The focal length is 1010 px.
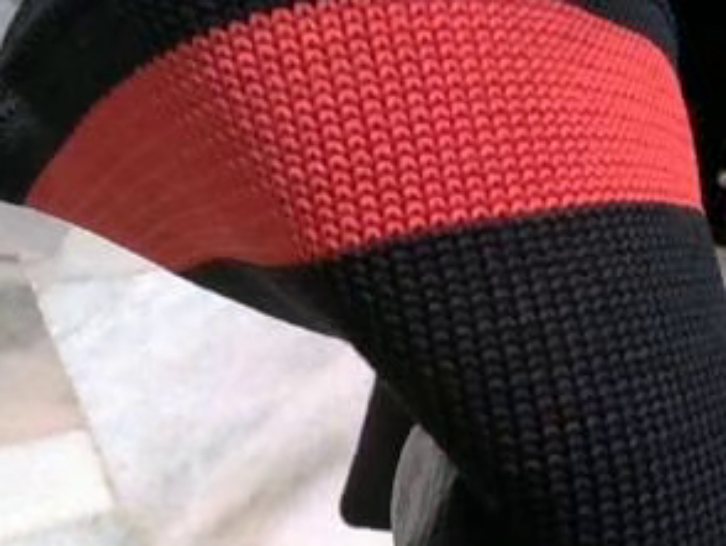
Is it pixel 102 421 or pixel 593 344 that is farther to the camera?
pixel 102 421

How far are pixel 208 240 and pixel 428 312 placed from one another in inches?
0.73

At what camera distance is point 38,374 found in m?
1.203

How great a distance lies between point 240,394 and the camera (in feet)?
3.798

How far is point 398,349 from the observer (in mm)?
60

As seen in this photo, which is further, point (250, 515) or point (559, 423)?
point (250, 515)

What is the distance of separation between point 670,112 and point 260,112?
0.091 ft

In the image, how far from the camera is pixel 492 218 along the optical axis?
0.194 ft

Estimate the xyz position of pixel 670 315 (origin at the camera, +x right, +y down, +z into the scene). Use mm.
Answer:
(19, 3, 61)

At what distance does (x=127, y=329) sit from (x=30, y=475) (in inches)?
8.55

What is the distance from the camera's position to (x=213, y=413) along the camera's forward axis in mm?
1139

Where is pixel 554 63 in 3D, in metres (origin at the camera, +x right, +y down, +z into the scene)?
(0.012, -0.013, 0.062)

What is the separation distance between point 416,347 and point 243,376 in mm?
1131

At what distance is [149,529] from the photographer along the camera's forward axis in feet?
3.394

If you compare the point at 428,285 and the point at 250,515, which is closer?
the point at 428,285

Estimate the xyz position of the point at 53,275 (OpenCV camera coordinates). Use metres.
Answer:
(-0.375, 0.008, 1.324)

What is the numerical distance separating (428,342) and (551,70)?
18mm

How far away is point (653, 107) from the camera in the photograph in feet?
0.218

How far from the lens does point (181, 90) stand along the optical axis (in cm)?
6.6

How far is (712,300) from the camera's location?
0.064 meters
